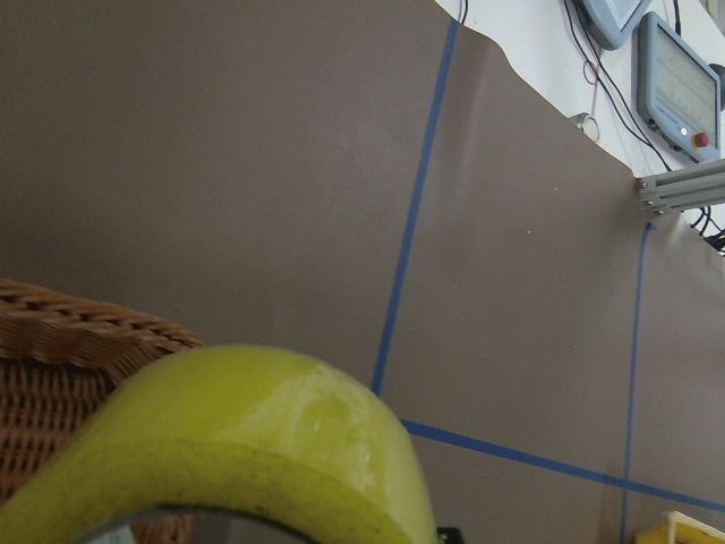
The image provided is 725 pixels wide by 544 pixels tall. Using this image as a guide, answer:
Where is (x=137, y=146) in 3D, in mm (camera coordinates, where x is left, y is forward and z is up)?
(174, 356, 82)

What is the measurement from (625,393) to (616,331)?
0.081 metres

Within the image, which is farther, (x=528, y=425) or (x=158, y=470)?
(x=528, y=425)

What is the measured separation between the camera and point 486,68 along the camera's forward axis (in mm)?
596

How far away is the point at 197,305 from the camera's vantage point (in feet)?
1.219

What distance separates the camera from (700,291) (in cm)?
88.2

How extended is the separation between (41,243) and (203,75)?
6.20 inches

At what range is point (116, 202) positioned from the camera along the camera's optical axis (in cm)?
34.4

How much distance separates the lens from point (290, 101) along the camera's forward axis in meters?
0.435

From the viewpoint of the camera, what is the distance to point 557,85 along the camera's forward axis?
2.655ft

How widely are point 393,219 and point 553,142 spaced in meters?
0.276

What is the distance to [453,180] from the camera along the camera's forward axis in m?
0.548

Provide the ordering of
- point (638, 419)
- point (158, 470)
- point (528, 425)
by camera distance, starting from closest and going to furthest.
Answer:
point (158, 470)
point (528, 425)
point (638, 419)

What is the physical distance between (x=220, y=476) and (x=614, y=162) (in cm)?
71.3

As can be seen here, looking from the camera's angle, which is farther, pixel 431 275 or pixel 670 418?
pixel 670 418

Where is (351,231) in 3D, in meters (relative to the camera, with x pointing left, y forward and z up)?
(0.046, 0.462, 0.035)

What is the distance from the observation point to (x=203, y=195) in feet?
1.253

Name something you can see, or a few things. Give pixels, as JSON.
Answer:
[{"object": "tape", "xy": [249, 442]}]
